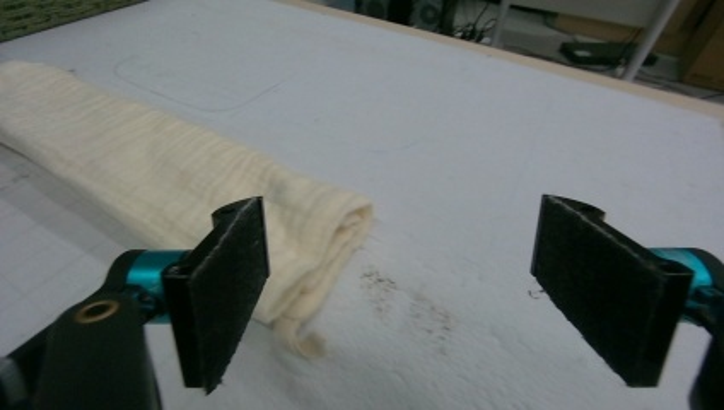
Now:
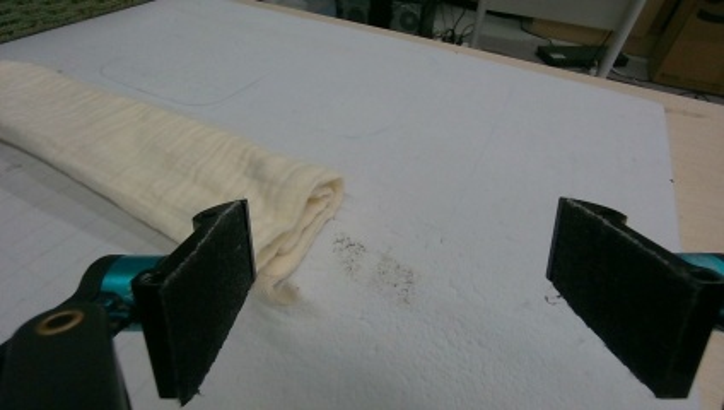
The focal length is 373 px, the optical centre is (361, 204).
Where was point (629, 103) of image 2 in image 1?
[681, 118]
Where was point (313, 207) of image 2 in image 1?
[339, 238]
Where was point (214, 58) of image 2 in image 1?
[232, 59]
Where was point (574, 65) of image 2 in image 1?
[599, 63]
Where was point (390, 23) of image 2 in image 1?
[409, 16]
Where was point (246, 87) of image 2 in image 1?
[266, 92]
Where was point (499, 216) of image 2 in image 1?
hidden
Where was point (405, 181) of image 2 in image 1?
[438, 206]
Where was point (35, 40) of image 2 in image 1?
[49, 35]
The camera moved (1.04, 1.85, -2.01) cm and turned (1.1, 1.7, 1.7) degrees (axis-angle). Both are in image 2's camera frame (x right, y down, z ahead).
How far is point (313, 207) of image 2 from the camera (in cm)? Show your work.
Match in image 1: (339, 238)
Lens distortion: small
Corrected for the turn = (339, 238) rotated by (-1.1, -1.7, -1.7) degrees = (329, 246)
Disparity in y = 246 − 207 = 39 px
Pixels from centre = 246 − 204 = 42 px
Depth = (focal length × move down − pixels from centre × move ahead) / disparity = (373 × 1.85 − 42 × (-2.01)) / 39 = (690.05 − (-84.42)) / 39 = 774.47 / 39 = 19.9 cm
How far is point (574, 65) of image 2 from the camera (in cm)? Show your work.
Match in image 1: (599, 63)
Lens distortion: small
Corrected for the turn = (599, 63) rotated by (-1.1, -1.7, -1.7) degrees = (578, 67)
Disparity in x = 578 − 574 = 4 px, too small to triangulate
Depth ≈ 191.0 cm
